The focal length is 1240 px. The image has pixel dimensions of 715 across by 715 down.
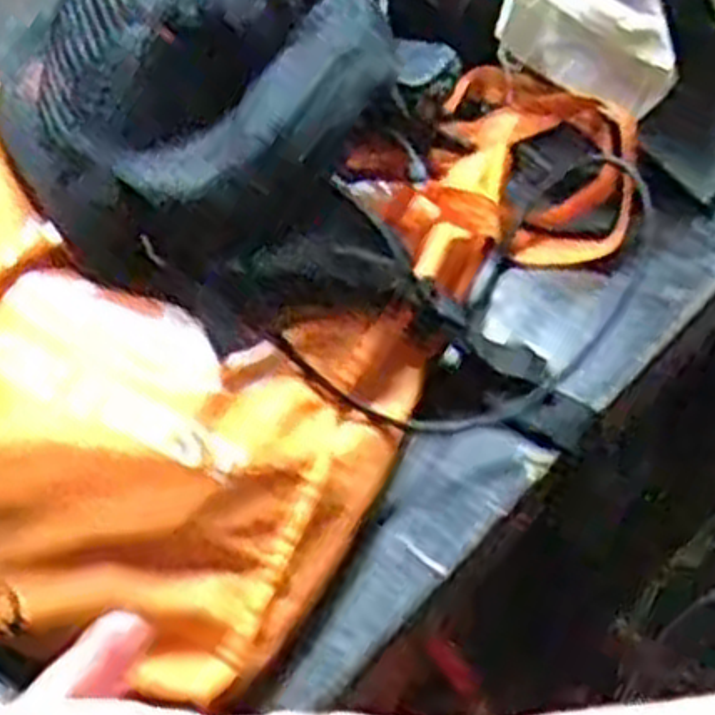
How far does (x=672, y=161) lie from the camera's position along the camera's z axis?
0.774 m

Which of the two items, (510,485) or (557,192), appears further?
(557,192)

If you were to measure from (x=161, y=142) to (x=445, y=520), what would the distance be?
0.230 meters

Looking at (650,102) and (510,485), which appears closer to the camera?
(510,485)

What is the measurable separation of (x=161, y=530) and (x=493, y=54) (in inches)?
14.90

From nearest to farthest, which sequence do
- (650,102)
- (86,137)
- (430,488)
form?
(86,137)
(430,488)
(650,102)

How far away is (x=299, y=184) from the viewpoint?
23.33 inches

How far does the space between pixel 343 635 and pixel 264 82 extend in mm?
263

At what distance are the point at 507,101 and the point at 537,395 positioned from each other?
21.0cm

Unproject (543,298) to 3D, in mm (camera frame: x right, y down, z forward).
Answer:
(106, -34, 719)

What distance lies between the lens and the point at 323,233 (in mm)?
600

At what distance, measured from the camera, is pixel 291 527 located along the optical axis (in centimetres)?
55.7

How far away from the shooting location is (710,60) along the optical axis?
0.833 meters

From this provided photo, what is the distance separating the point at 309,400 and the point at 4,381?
0.141 meters

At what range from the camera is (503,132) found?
0.775m

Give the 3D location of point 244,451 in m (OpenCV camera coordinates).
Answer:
(-0.051, 0.042, 0.555)

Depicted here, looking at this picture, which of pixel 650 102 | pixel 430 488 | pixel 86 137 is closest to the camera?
pixel 86 137

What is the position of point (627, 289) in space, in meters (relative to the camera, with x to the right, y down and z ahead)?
(0.156, -0.039, 0.728)

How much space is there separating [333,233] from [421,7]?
7.96 inches

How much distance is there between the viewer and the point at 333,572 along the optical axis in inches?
22.92

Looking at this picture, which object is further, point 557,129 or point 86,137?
point 557,129

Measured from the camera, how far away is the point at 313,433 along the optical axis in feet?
1.912

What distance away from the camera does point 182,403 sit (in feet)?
1.792
